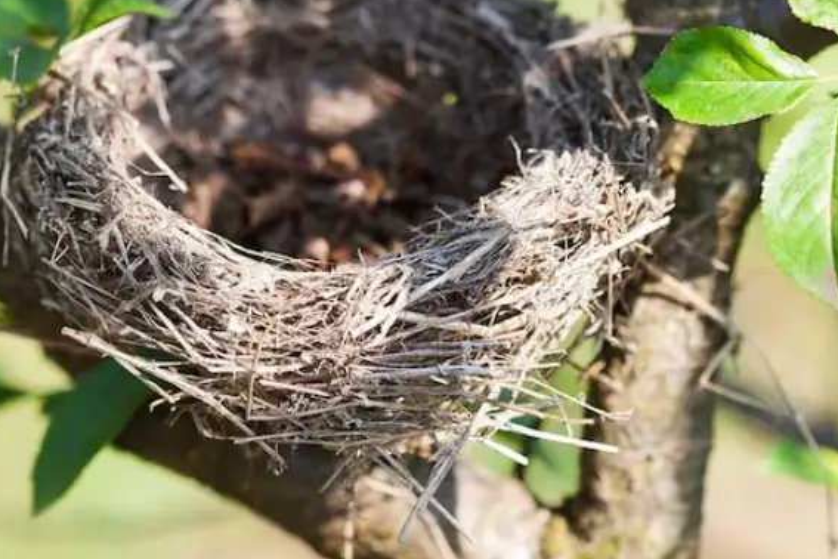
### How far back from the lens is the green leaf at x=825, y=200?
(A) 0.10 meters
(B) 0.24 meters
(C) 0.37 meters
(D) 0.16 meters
C

